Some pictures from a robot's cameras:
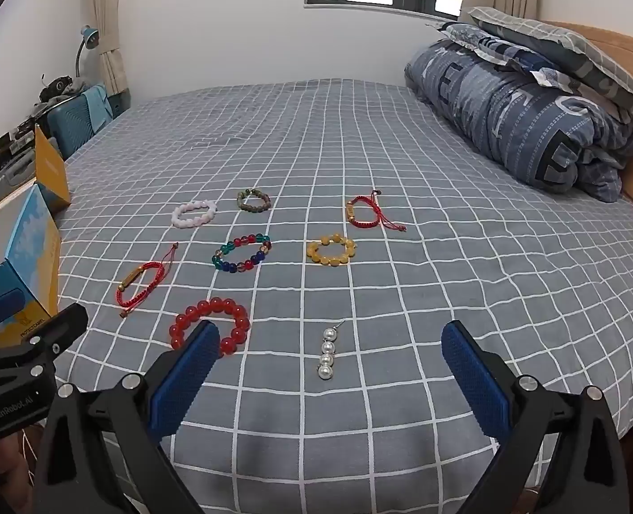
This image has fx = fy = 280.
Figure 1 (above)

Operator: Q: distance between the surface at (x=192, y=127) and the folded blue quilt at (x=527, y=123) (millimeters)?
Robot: 974 millimeters
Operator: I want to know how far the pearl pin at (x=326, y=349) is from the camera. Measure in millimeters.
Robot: 227 millimeters
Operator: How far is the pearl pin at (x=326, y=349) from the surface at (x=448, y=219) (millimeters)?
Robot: 260 millimeters
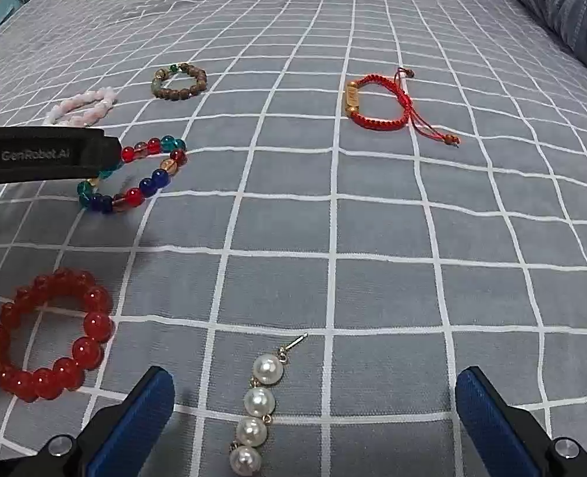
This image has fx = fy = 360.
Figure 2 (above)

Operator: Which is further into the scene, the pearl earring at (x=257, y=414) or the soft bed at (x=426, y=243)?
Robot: The soft bed
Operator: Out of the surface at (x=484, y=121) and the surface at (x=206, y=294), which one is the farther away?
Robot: The surface at (x=484, y=121)
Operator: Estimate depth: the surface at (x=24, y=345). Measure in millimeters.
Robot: 138 millimeters
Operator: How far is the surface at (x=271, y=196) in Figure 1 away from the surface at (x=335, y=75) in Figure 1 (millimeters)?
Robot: 959 millimeters
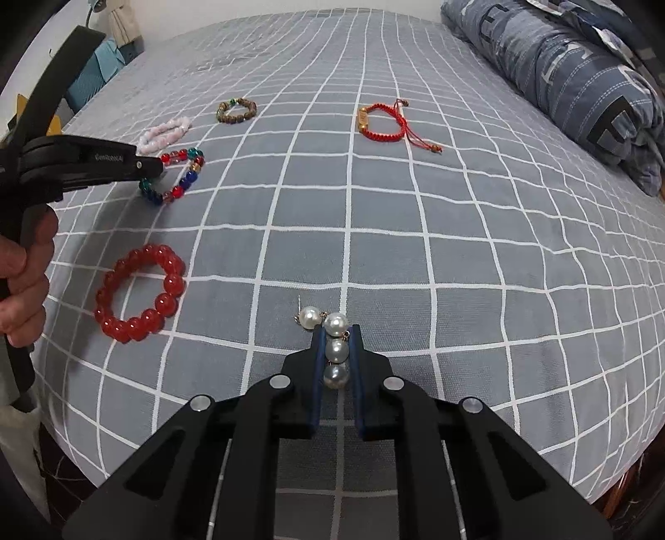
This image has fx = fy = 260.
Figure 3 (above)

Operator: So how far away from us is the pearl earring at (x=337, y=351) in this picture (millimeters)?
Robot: 111 millimeters
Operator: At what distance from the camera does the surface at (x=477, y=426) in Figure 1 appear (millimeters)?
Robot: 157 millimeters
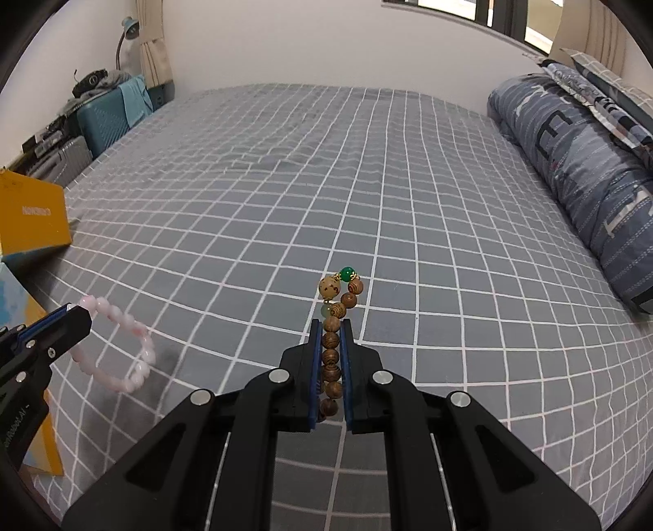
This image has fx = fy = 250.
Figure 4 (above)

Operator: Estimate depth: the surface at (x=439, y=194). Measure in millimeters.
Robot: 410 millimeters
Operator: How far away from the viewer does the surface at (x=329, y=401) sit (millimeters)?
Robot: 100 millimeters
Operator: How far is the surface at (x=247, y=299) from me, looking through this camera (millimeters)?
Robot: 237 millimeters
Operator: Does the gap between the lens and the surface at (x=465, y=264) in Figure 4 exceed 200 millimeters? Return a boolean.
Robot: True
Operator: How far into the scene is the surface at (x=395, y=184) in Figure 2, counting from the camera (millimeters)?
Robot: 192 millimeters
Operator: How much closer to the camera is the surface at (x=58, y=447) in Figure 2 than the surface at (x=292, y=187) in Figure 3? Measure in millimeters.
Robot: 111 millimeters
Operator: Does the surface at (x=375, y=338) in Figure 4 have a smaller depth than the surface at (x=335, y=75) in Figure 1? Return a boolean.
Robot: True
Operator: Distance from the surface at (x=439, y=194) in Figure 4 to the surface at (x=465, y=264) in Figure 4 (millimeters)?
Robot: 178 millimeters
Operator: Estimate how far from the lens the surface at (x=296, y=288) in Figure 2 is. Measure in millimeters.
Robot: 155 millimeters
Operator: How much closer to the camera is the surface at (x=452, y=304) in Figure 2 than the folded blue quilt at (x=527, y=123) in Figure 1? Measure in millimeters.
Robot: 251 millimeters
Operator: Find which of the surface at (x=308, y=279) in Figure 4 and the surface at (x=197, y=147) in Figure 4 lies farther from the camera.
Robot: The surface at (x=197, y=147) in Figure 4
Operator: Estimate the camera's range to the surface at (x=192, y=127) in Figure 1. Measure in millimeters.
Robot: 803 millimeters
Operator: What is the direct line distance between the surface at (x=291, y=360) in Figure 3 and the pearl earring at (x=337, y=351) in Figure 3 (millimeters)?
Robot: 32 millimeters
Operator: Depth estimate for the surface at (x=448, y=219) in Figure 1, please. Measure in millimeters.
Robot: 360 millimeters
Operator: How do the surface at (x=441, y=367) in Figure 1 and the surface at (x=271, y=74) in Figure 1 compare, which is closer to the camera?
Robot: The surface at (x=441, y=367) in Figure 1
